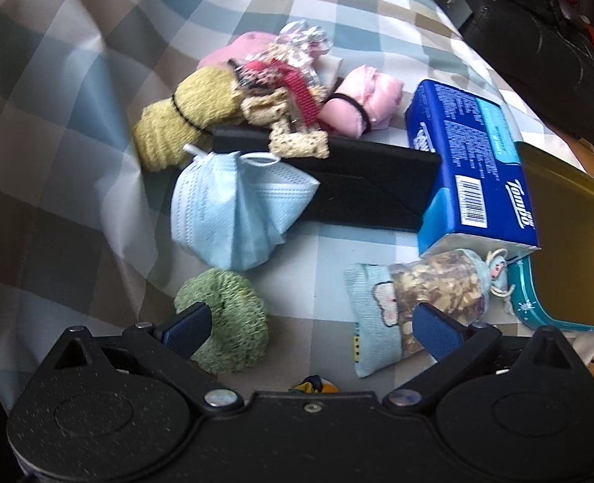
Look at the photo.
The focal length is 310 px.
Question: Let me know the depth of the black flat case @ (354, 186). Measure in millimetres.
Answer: About 215 millimetres.

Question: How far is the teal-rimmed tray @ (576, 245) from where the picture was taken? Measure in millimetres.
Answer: About 267 millimetres.

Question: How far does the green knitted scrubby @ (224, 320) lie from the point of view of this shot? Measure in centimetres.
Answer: About 16.3 centimetres.

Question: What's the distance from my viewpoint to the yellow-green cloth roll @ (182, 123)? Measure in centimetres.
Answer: About 20.3 centimetres.

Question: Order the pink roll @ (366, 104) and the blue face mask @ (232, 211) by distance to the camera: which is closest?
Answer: The blue face mask.

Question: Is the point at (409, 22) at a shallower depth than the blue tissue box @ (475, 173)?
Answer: No.

